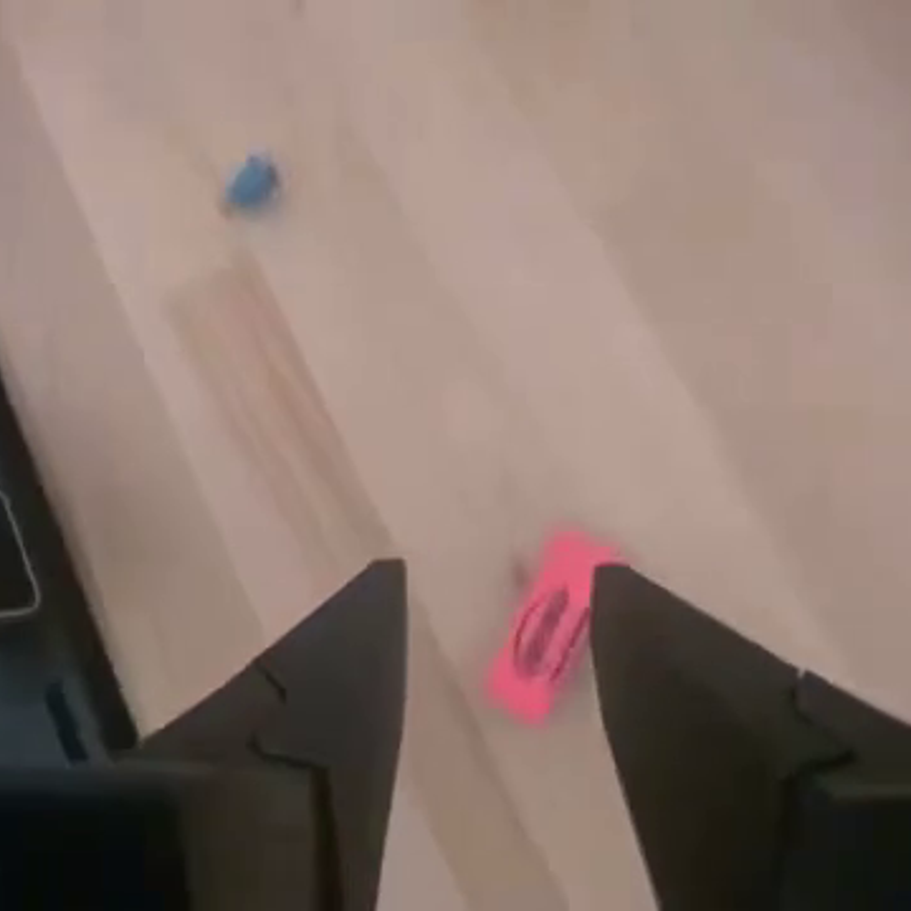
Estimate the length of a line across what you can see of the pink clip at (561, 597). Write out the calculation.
Actual size ≈ 5.2 cm
Opposite edges: (509, 711), (590, 536)
Apparent size = √((590 - 509)² + (711 - 536)²) = 193 px
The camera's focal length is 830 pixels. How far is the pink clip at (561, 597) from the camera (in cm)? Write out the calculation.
Distance from the camera = focal length × actual size / apparent size = 830 × 5.2 / 193 = 22.4 cm
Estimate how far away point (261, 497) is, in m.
0.247
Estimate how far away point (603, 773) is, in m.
0.219
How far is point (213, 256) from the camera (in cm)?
26.0
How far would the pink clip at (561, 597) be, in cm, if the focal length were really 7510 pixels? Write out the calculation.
Distance from the camera = focal length × actual size / apparent size = 7510 × 5.2 / 193 = 202.3 cm
